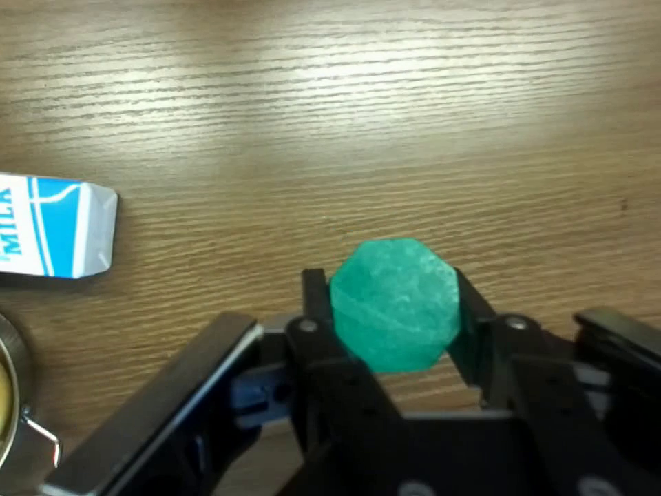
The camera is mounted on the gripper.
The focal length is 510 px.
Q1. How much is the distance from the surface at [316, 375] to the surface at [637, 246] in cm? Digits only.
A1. 22.6

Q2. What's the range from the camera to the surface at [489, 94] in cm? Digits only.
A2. 25.5

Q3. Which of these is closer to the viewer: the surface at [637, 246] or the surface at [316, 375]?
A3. surface at [316, 375]

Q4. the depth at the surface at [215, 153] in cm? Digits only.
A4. 24.0

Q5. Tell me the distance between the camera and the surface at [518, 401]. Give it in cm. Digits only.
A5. 9.5

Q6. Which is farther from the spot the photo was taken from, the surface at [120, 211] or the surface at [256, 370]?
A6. surface at [120, 211]

